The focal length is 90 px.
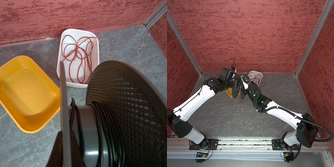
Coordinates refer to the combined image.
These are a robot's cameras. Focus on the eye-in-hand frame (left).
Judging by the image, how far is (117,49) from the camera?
53.4cm

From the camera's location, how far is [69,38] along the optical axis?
16.77 inches

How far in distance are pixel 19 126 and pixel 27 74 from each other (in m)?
0.196

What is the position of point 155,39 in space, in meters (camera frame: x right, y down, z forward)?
(0.435, -0.259, 0.689)

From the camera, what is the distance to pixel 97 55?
40.4 centimetres

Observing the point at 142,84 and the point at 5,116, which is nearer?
the point at 142,84

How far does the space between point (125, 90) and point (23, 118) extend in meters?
0.338

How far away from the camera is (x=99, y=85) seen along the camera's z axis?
15.8 cm

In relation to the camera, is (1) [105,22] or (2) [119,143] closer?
(2) [119,143]

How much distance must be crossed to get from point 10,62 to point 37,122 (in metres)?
0.226

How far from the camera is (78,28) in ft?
1.622

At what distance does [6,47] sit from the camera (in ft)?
1.213

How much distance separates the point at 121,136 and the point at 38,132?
0.999ft

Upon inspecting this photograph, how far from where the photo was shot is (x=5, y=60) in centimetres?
35.2

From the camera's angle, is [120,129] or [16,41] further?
[16,41]

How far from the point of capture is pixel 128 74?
99 millimetres

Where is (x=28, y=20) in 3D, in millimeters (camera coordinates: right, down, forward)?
(-225, -243, 346)

